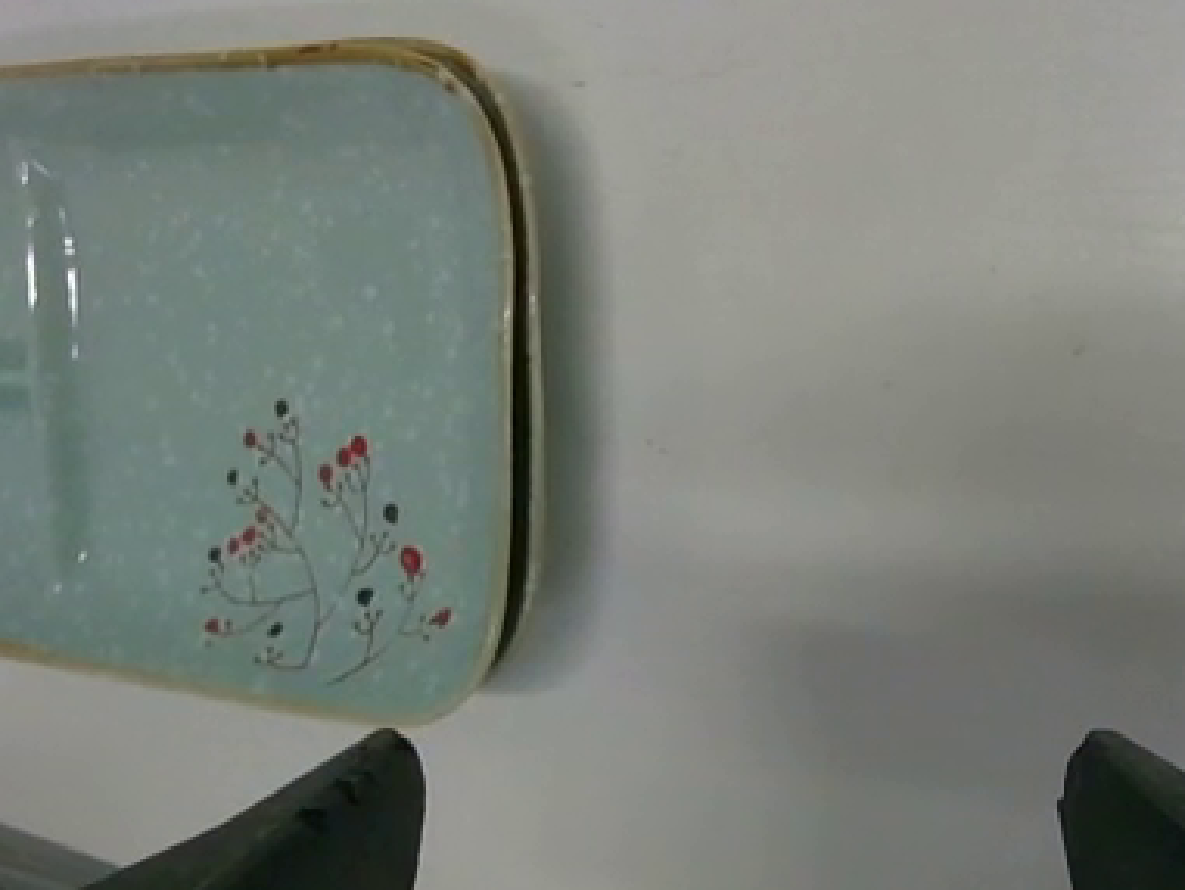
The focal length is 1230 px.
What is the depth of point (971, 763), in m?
0.23
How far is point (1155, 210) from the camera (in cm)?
19.7
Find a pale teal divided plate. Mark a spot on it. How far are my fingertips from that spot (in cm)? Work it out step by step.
Where the fingertips would meet: pixel (739, 764), depth ≈ 14.9 cm
Pale teal divided plate: pixel (175, 343), depth ≈ 27.9 cm
Forward = object depth - fingertip depth = 27.9 - 14.9 = 13.0 cm
Right of the fingertips ≈ -13.1 cm
Down from the fingertips ≈ -7.5 cm
Straight-line distance = √(forward² + right² + down²) = √(13.0² + (-13.1)² + (-7.5)²) = 19.9 cm
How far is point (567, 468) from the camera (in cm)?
26.2
